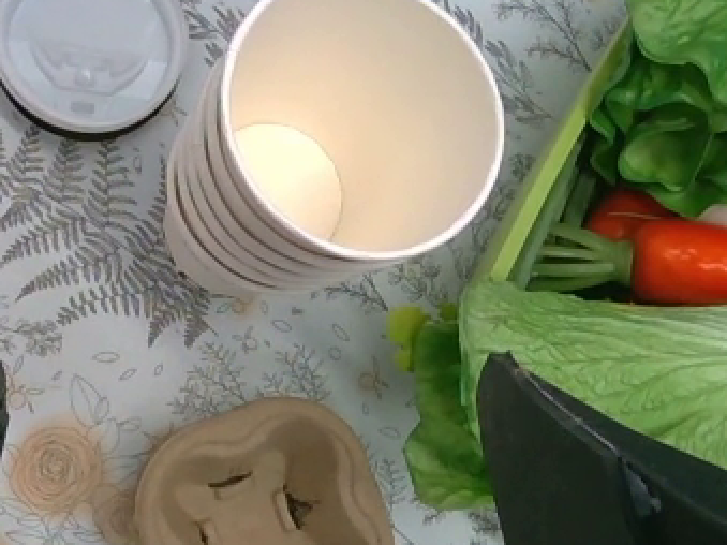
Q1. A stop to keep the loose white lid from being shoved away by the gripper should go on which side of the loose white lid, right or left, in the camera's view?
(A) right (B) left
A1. B

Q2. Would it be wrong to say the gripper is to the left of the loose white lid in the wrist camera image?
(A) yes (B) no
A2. A

